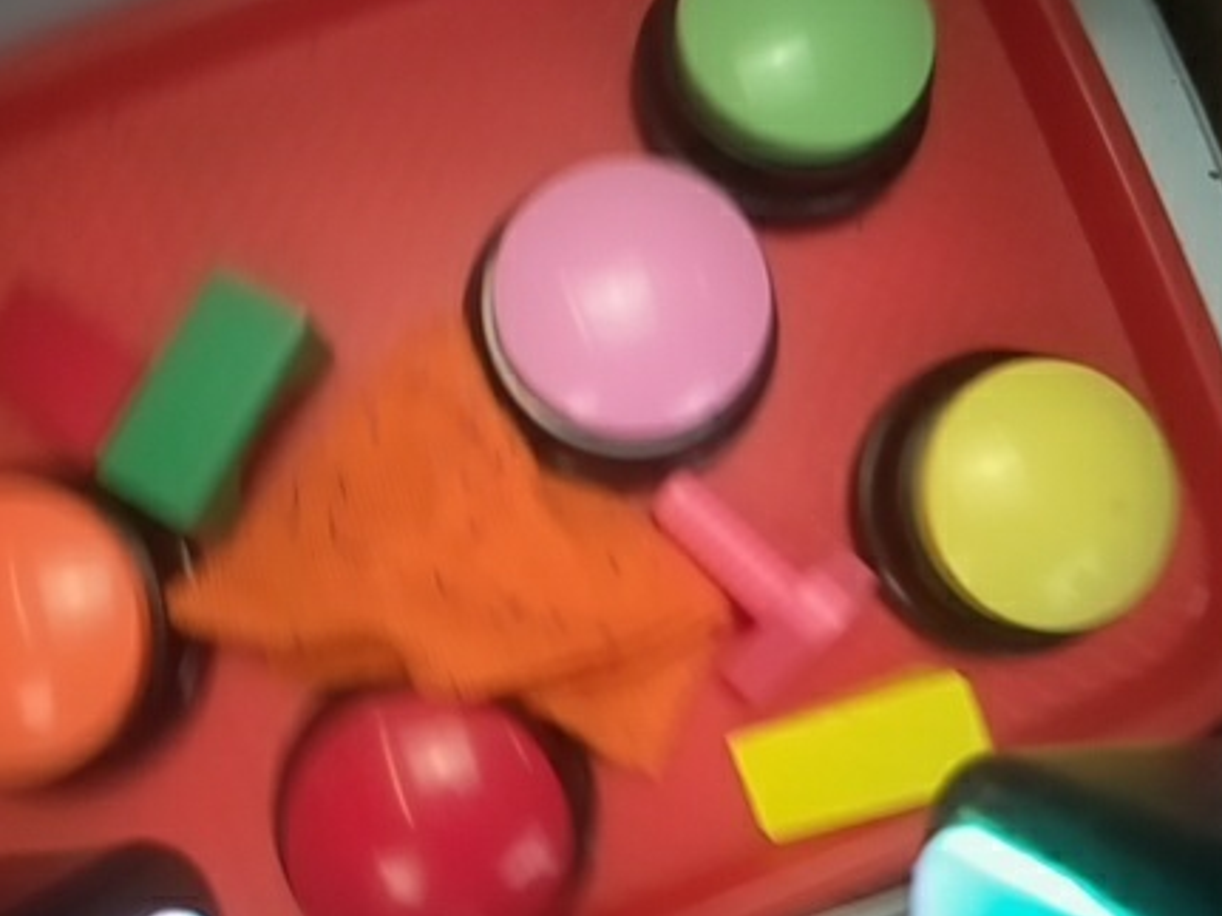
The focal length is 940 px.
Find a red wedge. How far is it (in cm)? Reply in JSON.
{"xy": [52, 364], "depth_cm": 25.0}
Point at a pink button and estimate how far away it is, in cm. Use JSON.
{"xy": [630, 307], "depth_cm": 23.0}
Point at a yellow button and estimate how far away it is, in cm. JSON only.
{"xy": [1047, 494], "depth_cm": 23.6}
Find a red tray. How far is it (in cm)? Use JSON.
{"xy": [1081, 216], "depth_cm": 27.5}
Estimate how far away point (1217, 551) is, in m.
0.270
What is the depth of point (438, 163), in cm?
26.6
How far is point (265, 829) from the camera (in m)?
0.251
